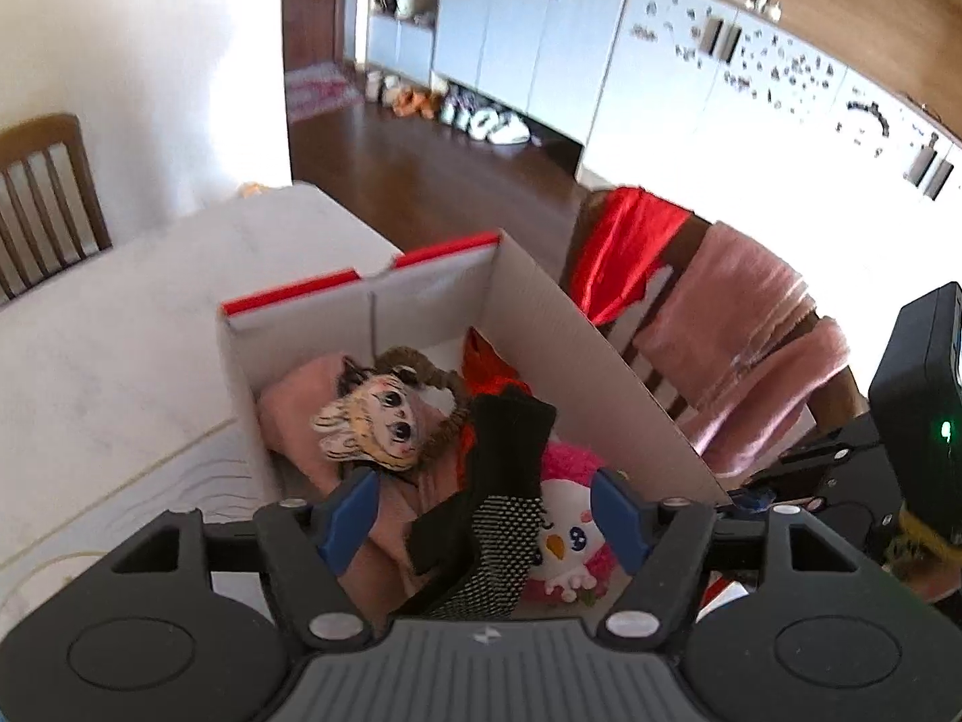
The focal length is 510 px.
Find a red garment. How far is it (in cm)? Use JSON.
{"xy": [619, 258], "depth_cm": 62.9}
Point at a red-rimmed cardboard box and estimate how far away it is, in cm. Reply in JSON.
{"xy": [481, 283], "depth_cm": 39.8}
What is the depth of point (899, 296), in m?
1.28
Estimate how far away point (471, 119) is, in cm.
224.3
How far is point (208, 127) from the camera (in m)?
1.04
